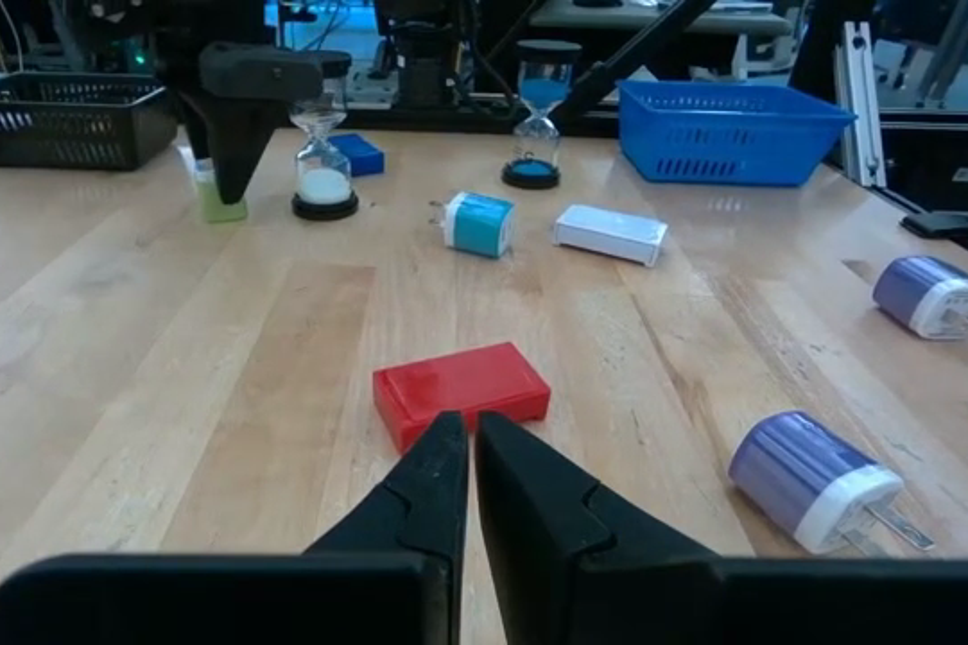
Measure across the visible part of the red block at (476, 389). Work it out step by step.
Real span ≈ 6.3 cm
Edges: (381, 413), (538, 375)
Span in pixels = √((538 - 381)² + (413 - 375)²) = 162 px
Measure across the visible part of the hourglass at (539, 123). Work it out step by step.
Real span ≈ 10.3 cm
Edges: (532, 189), (549, 39)
Span in pixels = √((549 - 532)² + (189 - 39)²) = 151 px
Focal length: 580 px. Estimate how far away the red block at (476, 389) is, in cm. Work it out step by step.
Depth = focal length × real span / span in pixels = 580 × 6.3 / 162 = 22.6 cm
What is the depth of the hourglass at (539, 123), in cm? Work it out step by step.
Depth = focal length × real span / span in pixels = 580 × 10.3 / 151 = 39.6 cm
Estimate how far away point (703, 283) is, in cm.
32.3
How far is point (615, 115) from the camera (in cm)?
55.1
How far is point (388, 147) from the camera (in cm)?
51.8
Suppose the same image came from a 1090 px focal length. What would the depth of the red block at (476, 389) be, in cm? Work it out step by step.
Depth = focal length × real span / span in pixels = 1090 × 6.3 / 162 = 42.4 cm
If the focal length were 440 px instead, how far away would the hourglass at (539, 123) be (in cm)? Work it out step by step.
Depth = focal length × real span / span in pixels = 440 × 10.3 / 151 = 30.0 cm
